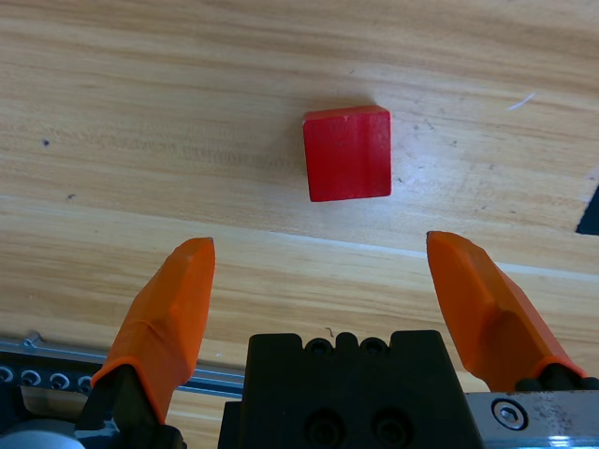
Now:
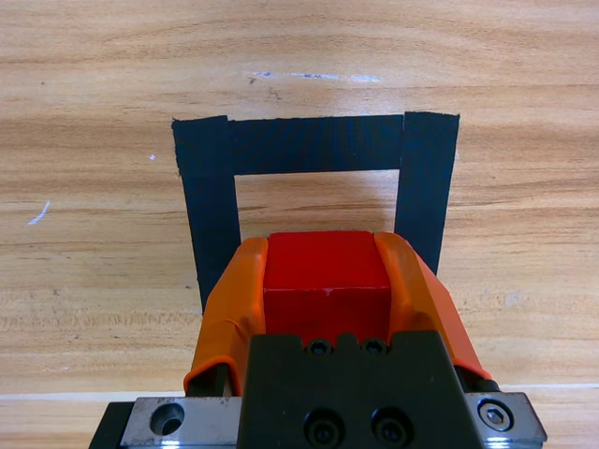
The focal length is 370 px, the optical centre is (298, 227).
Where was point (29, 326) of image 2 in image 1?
[453, 193]
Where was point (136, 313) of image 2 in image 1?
[540, 194]
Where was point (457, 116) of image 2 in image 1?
out of view
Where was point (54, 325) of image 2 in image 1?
[473, 195]
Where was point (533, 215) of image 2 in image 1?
out of view
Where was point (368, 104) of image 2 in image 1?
out of view
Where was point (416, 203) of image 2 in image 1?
out of view
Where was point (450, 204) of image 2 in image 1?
out of view
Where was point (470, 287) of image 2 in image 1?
out of view
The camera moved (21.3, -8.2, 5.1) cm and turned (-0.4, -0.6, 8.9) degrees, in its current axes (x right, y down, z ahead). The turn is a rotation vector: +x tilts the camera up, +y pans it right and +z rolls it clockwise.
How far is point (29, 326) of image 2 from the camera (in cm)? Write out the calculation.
Same point in image 1: (453, 193)
Lens distortion: small
Corrected for the turn = (453, 193) rotated by (0.4, 0.6, -8.9) degrees = (450, 166)
Parallax in x = 450 - 29 = 421 px
Pixels from centre = 450 - 298 = 152 px
Depth = (focal length · move right - pixels from centre · move ahead) / parallax = (370 · 21.3 - 152 · 5.1) / 421 = (7881 - 775.2) / 421 = 7105.8 / 421 = 16.9 cm
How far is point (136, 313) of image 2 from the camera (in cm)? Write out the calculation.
Same point in image 1: (540, 194)
Lens distortion: small
Corrected for the turn = (540, 194) rotated by (0.4, 0.6, -8.9) degrees = (537, 154)
Parallax in x = 537 - 136 = 401 px
Pixels from centre = 537 - 298 = 239 px
Depth = (focal length · move right - pixels from centre · move ahead) / parallax = (370 · 21.3 - 239 · 5.1) / 401 = (7881 - 1218.9) / 401 = 6662.1 / 401 = 16.6 cm
